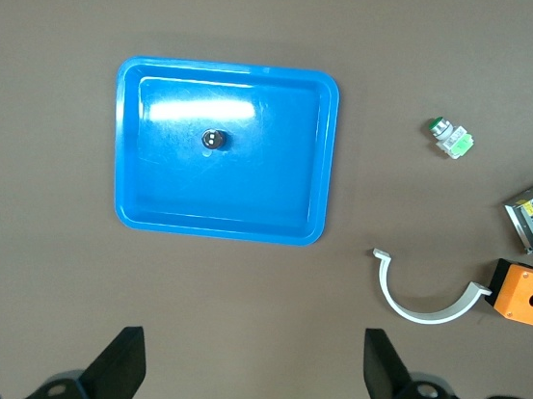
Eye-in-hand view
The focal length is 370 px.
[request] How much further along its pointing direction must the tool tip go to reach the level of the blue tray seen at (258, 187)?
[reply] roughly 446 mm
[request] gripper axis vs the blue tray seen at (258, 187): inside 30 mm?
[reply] no
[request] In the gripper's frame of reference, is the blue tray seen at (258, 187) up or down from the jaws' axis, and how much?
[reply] 57 mm up
